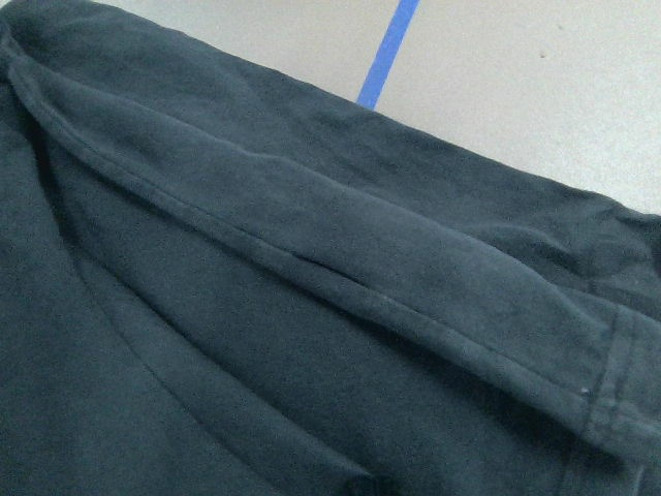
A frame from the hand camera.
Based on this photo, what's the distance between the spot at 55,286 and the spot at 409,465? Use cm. 15.5 cm.
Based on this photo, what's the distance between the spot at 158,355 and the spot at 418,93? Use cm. 16.4 cm.
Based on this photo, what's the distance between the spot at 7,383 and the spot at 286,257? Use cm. 11.5 cm.
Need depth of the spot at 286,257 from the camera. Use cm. 19.0 cm.
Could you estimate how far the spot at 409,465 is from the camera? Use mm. 157 mm.
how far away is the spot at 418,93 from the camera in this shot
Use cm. 22.8 cm.
